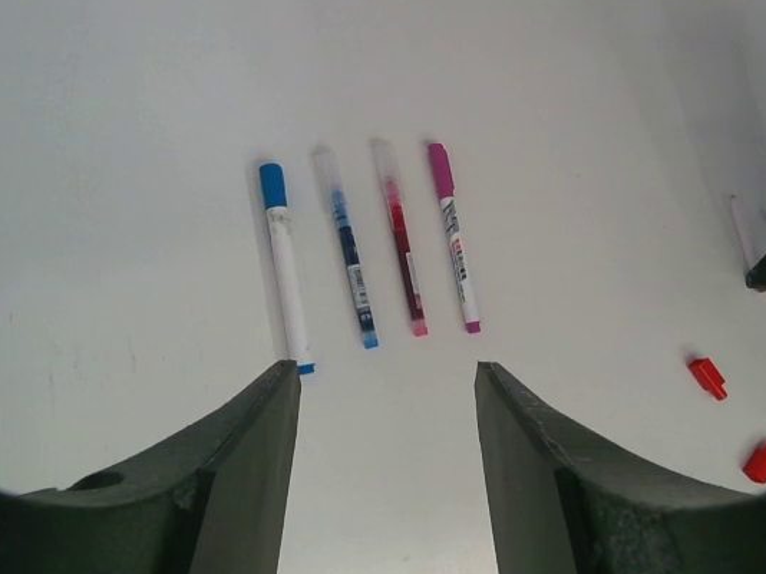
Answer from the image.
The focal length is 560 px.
Check whether the magenta cap located at (x=439, y=161) sits less than 10 centimetres away from the jaw tips. True or false?
false
Looking at the image, how far left or right of the fingertips is the pen located at (x=324, y=160) (centimeters)? A rough figure will do.
4 centimetres left
please estimate depth for the pen located at (x=324, y=160)
Report lengths in centimeters. A rough figure will do.
approximately 40 centimetres
